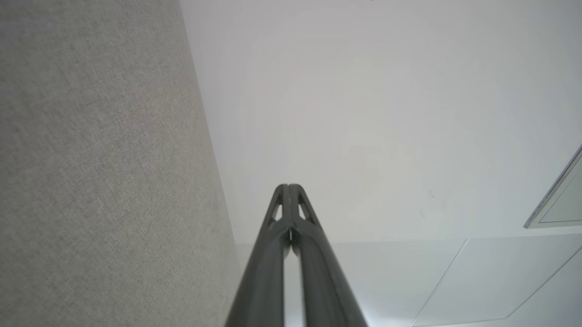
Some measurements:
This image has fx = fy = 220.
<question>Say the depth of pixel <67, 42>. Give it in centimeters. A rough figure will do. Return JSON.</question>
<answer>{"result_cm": 14}</answer>
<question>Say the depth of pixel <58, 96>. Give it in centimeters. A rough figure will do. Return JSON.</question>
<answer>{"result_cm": 14}</answer>
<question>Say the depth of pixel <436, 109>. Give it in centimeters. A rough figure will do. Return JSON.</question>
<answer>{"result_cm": 51}</answer>
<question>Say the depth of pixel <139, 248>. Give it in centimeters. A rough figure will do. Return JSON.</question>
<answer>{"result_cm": 21}</answer>
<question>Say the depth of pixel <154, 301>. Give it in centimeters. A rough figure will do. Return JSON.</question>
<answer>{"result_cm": 22}</answer>
